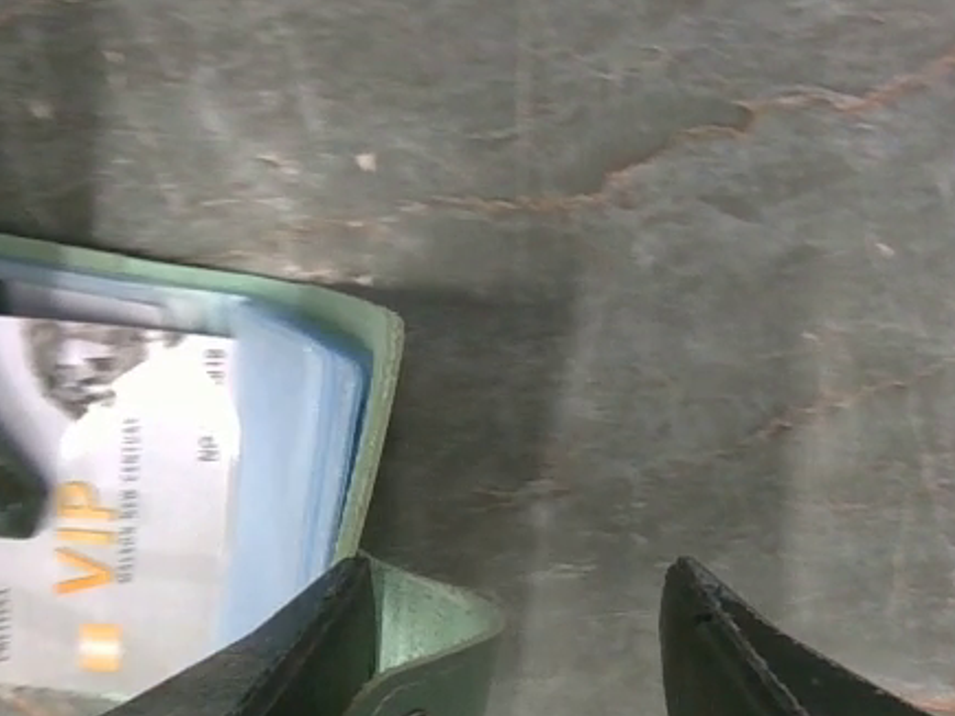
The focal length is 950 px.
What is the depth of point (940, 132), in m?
0.178
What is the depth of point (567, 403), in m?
0.198
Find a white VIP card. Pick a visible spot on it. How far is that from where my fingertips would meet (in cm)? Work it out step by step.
Where the fingertips would meet: at (516, 576), depth ≈ 15.0 cm
White VIP card: at (88, 598), depth ≈ 21.4 cm
Ahead = object depth - fingertip depth = 21.4 - 15.0 = 6.4 cm
Right of the fingertips ≈ -9.8 cm
Down from the fingertips ≈ 1.3 cm
Distance = √(ahead² + right² + down²) = √(6.4² + (-9.8)² + 1.3²) = 11.8 cm
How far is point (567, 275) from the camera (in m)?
0.193
